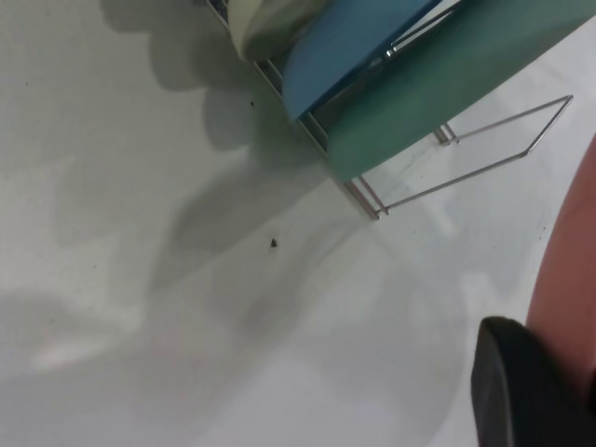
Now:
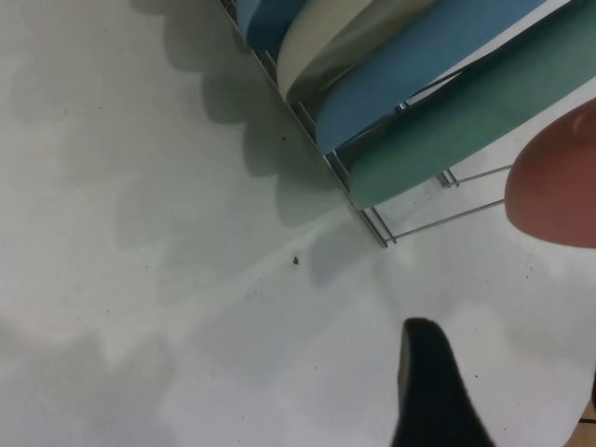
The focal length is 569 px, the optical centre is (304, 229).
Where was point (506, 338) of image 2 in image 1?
[519, 310]
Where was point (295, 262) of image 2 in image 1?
[273, 244]
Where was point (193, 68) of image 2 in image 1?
[137, 27]
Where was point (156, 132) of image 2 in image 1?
[97, 106]
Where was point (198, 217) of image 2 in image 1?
[155, 202]
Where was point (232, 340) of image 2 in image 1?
[203, 339]
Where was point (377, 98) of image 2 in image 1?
[344, 46]
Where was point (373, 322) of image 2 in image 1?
[368, 305]
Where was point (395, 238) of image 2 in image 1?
[387, 209]
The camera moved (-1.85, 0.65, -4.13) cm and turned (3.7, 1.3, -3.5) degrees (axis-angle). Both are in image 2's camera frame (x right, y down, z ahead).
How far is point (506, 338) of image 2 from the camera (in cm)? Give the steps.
Same point in image 1: (519, 310)
Lens distortion: small
Corrected for the turn = (519, 310) rotated by (-3.7, -1.3, 3.5) degrees = (500, 360)
Disparity in y = 360 − 338 = 22 px
Pixels from centre = 360 − 229 = 131 px
Depth = (focal length × move down − pixels from centre × move ahead) / disparity = (569 × 0.65 − 131 × (-4.13)) / 22 = (369.85 − (-541.03)) / 22 = 910.88 / 22 = 41.4 cm
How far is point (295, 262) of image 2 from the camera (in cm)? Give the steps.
Same point in image 1: (273, 244)
Lens distortion: small
Corrected for the turn = (273, 244) rotated by (-3.7, -1.3, 3.5) degrees = (258, 279)
Disparity in x = 258 − 295 = -37 px
Pixels from centre = 258 − 304 = -46 px
Depth = (focal length × move right − pixels from centre × move ahead) / disparity = (569 × (-1.85) − (-46) × (-4.13)) / (-37) = (-1052.65 − 189.98) / (-37) = -1242.63 / (-37) = 33.6 cm
